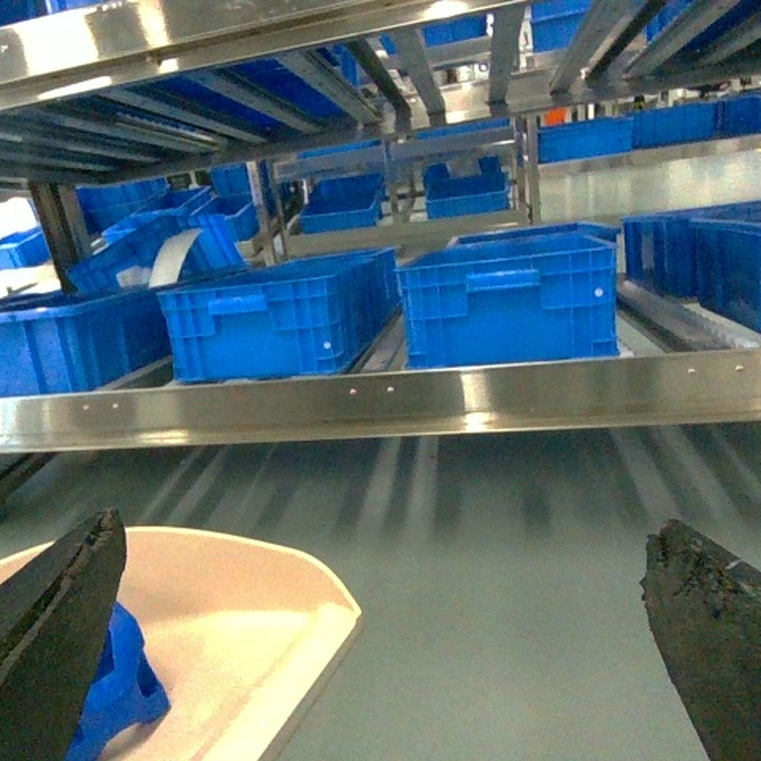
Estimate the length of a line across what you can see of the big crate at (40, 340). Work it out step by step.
True size ≈ 16.3 cm
Opposite edges: (36, 305), (46, 393)
Size in the image = √((46 − 36)² + (393 − 305)²) = 89 px
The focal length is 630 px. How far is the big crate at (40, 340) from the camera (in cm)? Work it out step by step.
Distance from the camera = focal length × true size ÷ size in the image = 630 × 16.3 ÷ 89 = 115.4 cm
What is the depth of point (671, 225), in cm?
129.3
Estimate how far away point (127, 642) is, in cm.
25.0
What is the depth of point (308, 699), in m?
0.25
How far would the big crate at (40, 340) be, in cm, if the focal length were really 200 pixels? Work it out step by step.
Distance from the camera = focal length × true size ÷ size in the image = 200 × 16.3 ÷ 89 = 36.6 cm
